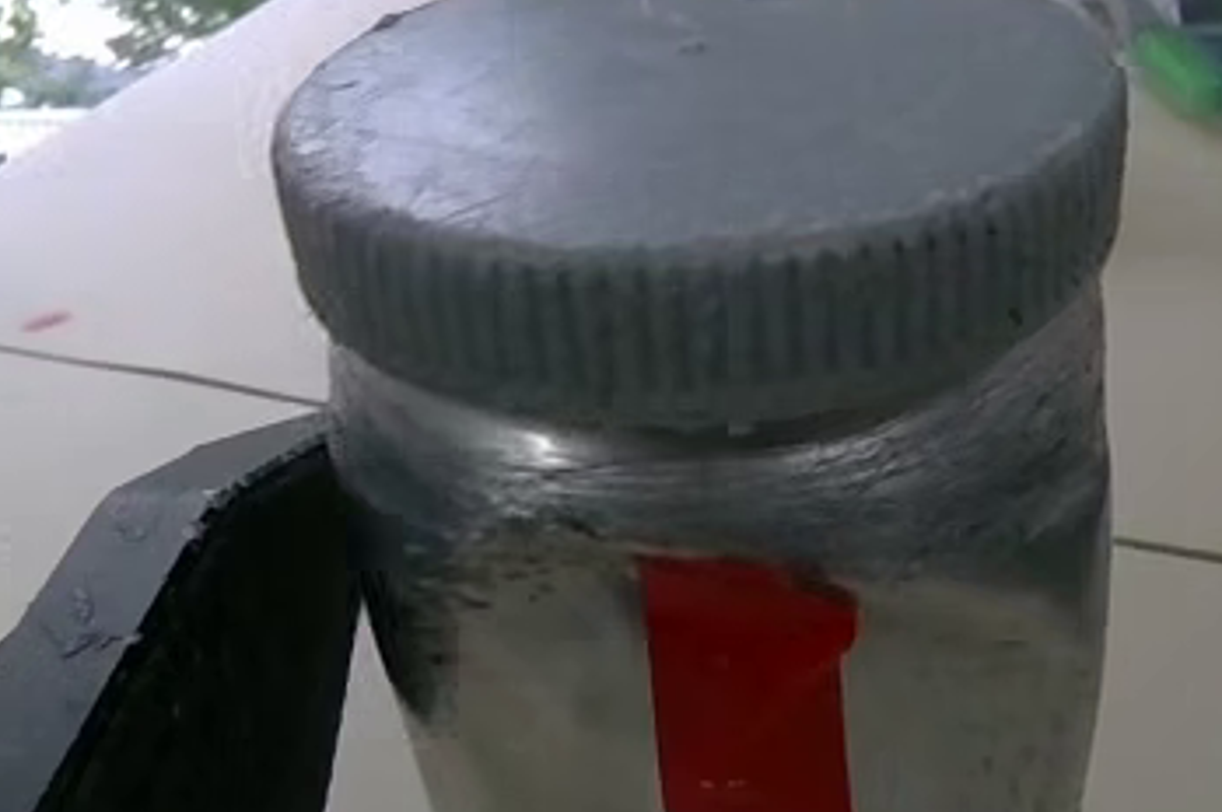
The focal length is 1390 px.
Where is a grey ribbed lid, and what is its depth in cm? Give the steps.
Position in the image: (586, 197)
Edges: (283, 203), (1119, 175)
Apparent size = √((1119 − 283)² + (203 − 175)²) = 836 px
True size ≈ 4.3 cm
Depth = focal length × true size / apparent size = 1390 × 4.3 / 836 = 7.1 cm
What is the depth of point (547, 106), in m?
0.07
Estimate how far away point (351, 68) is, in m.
0.08
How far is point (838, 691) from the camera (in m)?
0.07
